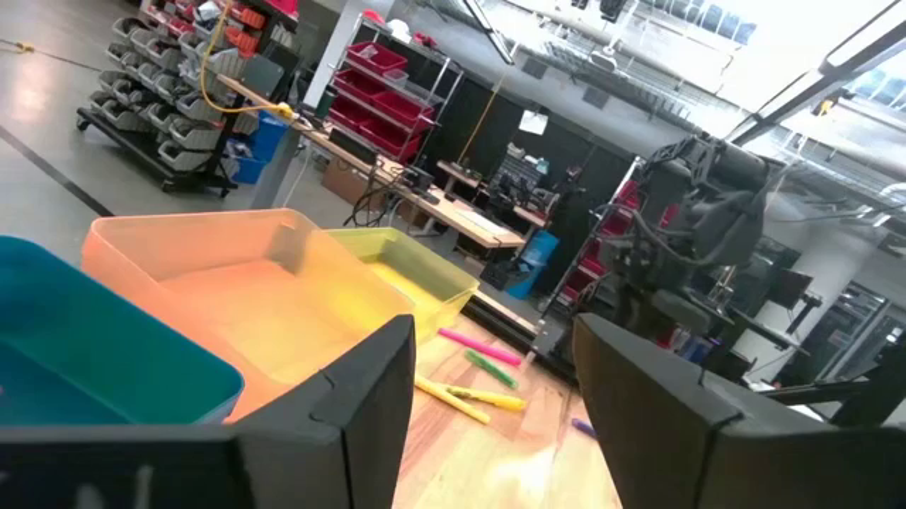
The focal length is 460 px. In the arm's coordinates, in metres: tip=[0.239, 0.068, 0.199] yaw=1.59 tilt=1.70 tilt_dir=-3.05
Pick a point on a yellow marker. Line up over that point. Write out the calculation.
Yellow marker: pixel (455, 400)
Where the gripper would land: below the image
Gap right in the image ≈ 0.096 m
Gap up in the image ≈ 0.356 m
Image right, in the arm's axes = (cos(yaw), sin(yaw)) = (cos(1.59), sin(1.59)) = (-0.019, 1.000)
Image up, in the arm's axes = (-sin(yaw), cos(yaw)) = (-1.000, -0.019)
Move = gap right × image right + gap up × image up = 0.096 × (-0.019, 1.000) + 0.356 × (-1.000, -0.019) = (-0.358, 0.089) m
Target = tip + move = (0.239, 0.068) + (-0.358, 0.089) = (-0.119, 0.157) m
Distance to move = √((-0.358)² + 0.089²) = 0.369 m
Lined up before moving (within 0.02 m)? 0.369 ≥ 0.02, so no
